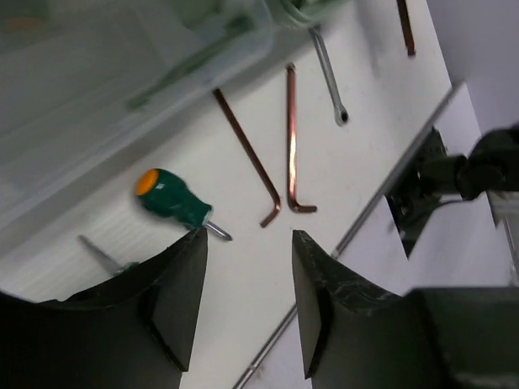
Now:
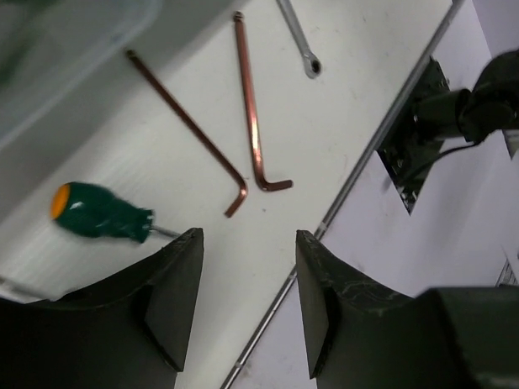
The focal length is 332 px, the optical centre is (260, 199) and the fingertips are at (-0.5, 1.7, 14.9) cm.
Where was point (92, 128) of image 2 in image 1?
[175, 131]
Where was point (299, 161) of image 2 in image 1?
[323, 192]
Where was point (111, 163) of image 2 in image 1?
[183, 161]
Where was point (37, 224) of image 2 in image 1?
[120, 197]
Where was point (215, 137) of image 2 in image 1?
[262, 158]
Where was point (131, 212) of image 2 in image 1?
[197, 203]
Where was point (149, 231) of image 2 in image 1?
[207, 222]
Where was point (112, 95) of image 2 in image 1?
[192, 109]
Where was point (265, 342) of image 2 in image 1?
[278, 348]
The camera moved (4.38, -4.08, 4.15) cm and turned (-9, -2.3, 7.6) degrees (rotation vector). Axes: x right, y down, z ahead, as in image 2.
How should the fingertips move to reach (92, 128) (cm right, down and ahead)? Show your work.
Match in image 1: (175, 131)
Lens distortion: small
Corrected for the turn = (175, 131) rotated by (9, 2.3, -7.6) degrees = (174, 87)
Parallax in x = 174 - 92 = 82 px
Pixels from centre = 174 - 260 = -86 px
Depth = (focal length * move right - pixels from centre * move ahead) / parallax = (332 * 4.38 - (-86) * 4.15) / 82 = (1454.16 - (-356.9)) / 82 = 1811.06 / 82 = 22.1 cm
Right of the camera = (x - centre x) * depth / focal length = (92 - 260) * 22.1 / 332 = -11.2 cm
Down from the camera = (y - centre y) * depth / focal length = (128 - 199) * 22.1 / 332 = -4.7 cm
Offset = (right, down, depth) - fingertips = (-11.2, -4.7, 22.1) - (-0.5, 1.7, 14.9) = (-10.7, -6.4, 7.2) cm
Between the fingers? no
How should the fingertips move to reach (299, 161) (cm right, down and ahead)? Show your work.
Match in image 1: (323, 192)
Lens distortion: small
Corrected for the turn = (323, 192) rotated by (9, 2.3, -7.6) degrees = (333, 130)
Parallax in x = 333 - 299 = 34 px
Pixels from centre = 333 - 260 = 73 px
Depth = (focal length * move right - pixels from centre * move ahead) / parallax = (332 * 4.38 - 73 * 4.15) / 34 = (1454.16 - 302.95) / 34 = 1151.21 / 34 = 33.9 cm
Right of the camera = (x - centre x) * depth / focal length = (299 - 260) * 33.9 / 332 = 4.0 cm
Down from the camera = (y - centre y) * depth / focal length = (161 - 199) * 33.9 / 332 = -3.9 cm
Offset = (right, down, depth) - fingertips = (4.0, -3.9, 33.9) - (-0.5, 1.7, 14.9) = (4.5, -5.6, 19.0) cm
Between the fingers? no
